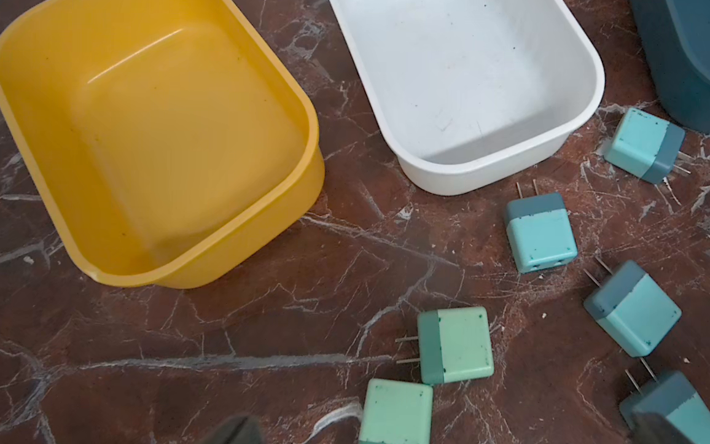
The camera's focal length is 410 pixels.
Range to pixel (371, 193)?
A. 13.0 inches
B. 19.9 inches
A
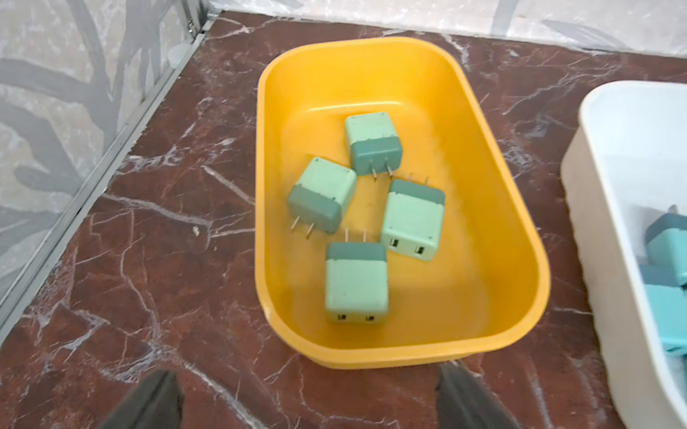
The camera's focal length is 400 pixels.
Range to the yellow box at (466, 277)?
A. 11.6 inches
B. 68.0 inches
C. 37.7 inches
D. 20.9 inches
A
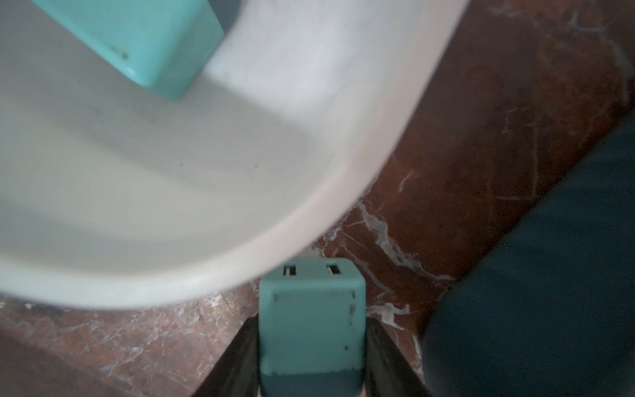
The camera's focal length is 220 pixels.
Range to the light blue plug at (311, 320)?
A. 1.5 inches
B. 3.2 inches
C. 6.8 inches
B
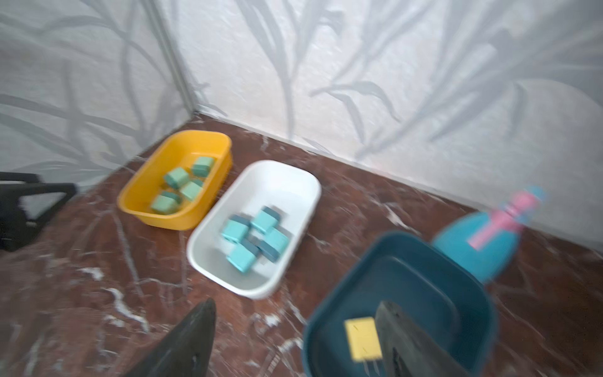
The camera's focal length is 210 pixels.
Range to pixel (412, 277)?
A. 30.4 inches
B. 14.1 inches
B
